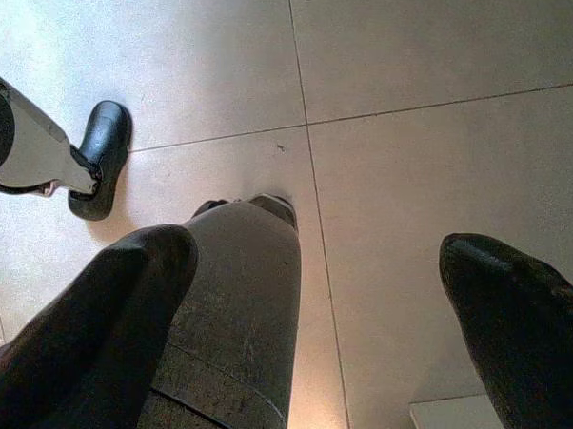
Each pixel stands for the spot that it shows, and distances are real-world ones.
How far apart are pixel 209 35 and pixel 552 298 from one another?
2.008 feet

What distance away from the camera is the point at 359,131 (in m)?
0.592

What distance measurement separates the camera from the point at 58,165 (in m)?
0.430

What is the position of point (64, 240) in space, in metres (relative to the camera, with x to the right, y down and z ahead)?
(-0.364, 0.042, 0.636)

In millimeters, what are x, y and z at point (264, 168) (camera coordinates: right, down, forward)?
(-35, -72, 605)

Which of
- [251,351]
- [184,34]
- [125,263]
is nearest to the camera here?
[125,263]

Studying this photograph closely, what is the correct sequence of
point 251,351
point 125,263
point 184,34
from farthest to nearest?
1. point 184,34
2. point 251,351
3. point 125,263

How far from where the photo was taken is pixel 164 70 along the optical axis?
0.593 meters

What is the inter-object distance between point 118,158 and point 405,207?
1.491ft

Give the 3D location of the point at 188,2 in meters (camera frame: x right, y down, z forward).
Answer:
(-0.146, -0.319, 0.577)

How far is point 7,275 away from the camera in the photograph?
0.646 metres

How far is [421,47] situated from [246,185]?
339 mm

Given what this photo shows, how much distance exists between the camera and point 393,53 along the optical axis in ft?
1.888

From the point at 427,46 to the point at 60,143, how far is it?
1.683 feet

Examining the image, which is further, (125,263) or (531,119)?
(531,119)

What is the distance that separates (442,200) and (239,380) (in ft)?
1.874

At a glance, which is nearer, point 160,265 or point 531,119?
point 160,265

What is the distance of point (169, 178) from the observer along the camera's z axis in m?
0.615

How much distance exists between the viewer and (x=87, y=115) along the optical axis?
0.609m

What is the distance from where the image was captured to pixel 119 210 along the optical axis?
629 mm

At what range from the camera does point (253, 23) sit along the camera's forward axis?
0.577 metres

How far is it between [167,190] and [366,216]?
1.054ft
